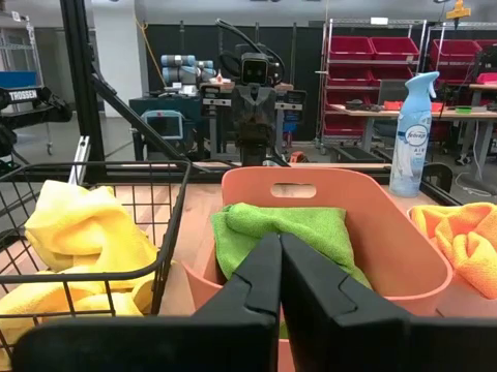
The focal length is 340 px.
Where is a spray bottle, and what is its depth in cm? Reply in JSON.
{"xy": [414, 120], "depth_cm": 63.7}
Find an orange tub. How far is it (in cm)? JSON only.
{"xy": [407, 270], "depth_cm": 28.4}
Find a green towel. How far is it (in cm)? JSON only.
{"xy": [243, 222], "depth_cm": 36.2}
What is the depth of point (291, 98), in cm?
58.8
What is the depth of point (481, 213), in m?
0.353
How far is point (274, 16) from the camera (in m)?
4.107
